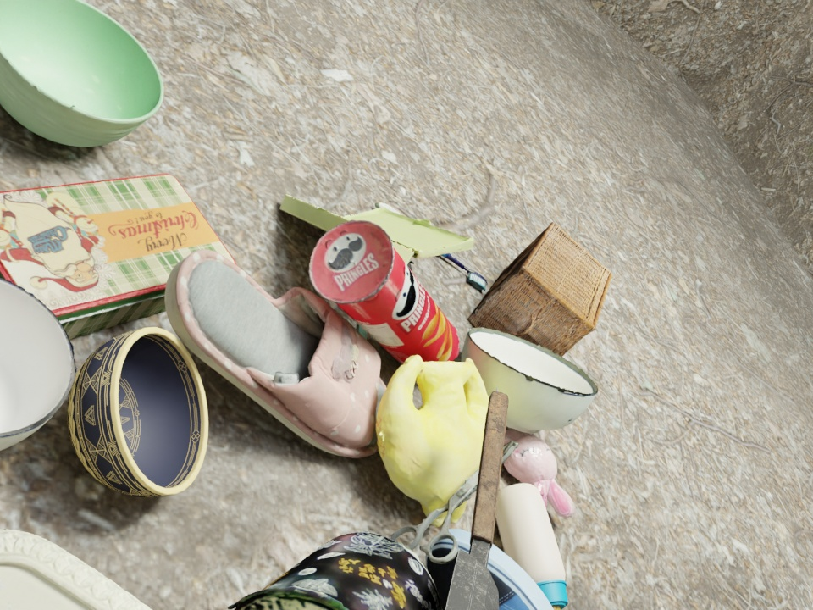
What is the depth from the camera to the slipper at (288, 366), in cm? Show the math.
Opposite edges: (166, 283), (376, 448)
Real size across the view ≈ 21.9 cm
Size in the image = sqrt((376 - 166)^2 + (448 - 283)^2) = 267 px
Focal length ≈ 780 px
Distance = focal length * real size / size in the image = 780 * 21.9 / 267 = 64.0 cm
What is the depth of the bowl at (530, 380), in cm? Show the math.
Opposite edges: (464, 346), (587, 408)
Real size across the view ≈ 15.1 cm
Size in the image = sqrt((587 - 464)^2 + (408 - 346)^2) = 138 px
Distance = focal length * real size / size in the image = 780 * 15.1 / 138 = 85.3 cm
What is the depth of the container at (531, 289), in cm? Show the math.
Opposite edges: (559, 226), (471, 326)
Real size across the view ≈ 17.2 cm
Size in the image = sqrt((559 - 471)^2 + (326 - 226)^2) = 133 px
Distance = focal length * real size / size in the image = 780 * 17.2 / 133 = 100.9 cm
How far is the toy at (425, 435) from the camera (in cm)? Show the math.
Opposite edges: (427, 361), (427, 515)
Real size across the view ≈ 14.3 cm
Size in the image = 515 - 361 = 154 px
Distance = focal length * real size / size in the image = 780 * 14.3 / 154 = 72.4 cm
